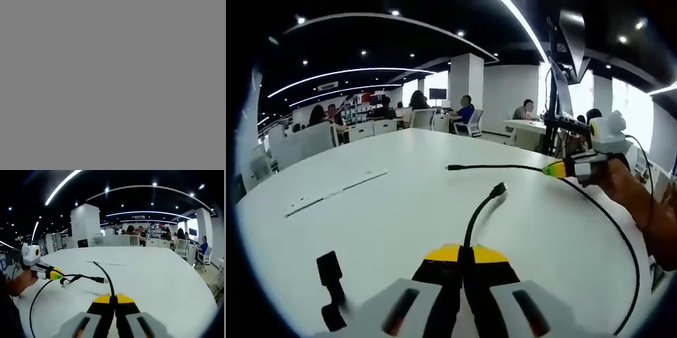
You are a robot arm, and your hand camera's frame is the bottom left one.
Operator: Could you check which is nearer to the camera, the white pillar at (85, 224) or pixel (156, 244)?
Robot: pixel (156, 244)
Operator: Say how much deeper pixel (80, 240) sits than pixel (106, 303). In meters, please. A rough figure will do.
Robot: 2.5 m
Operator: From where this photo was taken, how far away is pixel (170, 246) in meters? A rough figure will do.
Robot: 1.7 m
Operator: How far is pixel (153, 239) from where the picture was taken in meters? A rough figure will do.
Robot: 2.0 m
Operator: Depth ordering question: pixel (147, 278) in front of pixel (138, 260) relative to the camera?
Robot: yes
